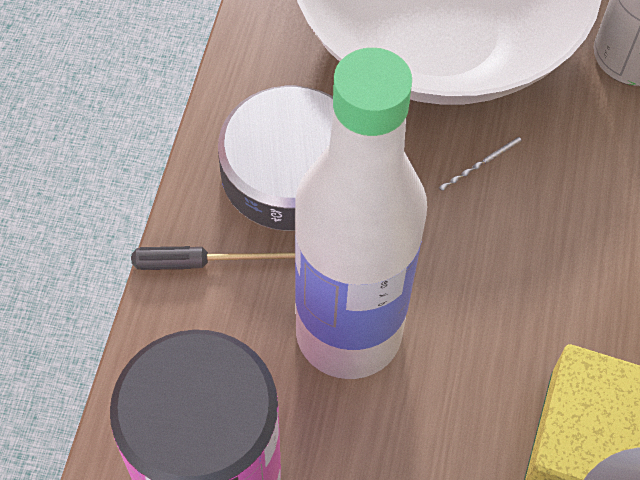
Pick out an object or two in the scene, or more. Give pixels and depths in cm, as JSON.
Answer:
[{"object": "bottle", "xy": [359, 223], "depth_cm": 48.3}, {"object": "can", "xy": [273, 150], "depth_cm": 64.8}]

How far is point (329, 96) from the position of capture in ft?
2.193

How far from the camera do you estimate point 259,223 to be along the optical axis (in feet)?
2.160

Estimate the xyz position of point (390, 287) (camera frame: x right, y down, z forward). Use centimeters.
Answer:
(3.3, 2.2, 52.9)

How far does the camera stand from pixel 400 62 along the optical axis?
0.435m

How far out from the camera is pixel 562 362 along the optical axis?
0.585 m

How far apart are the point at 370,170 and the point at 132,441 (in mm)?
155

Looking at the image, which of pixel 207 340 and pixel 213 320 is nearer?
pixel 207 340

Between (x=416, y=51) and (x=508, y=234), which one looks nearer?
(x=508, y=234)

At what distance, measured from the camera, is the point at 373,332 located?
56.8 cm

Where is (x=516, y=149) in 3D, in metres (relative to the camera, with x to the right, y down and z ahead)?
(0.121, -0.056, 0.694)

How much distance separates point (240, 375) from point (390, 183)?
0.110 meters

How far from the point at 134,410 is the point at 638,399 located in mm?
257

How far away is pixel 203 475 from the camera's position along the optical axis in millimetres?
479

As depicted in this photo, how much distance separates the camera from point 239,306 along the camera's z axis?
2.095ft

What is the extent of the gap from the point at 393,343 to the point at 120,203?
1220 millimetres

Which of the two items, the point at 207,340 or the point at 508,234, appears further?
the point at 508,234

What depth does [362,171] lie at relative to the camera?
460 mm
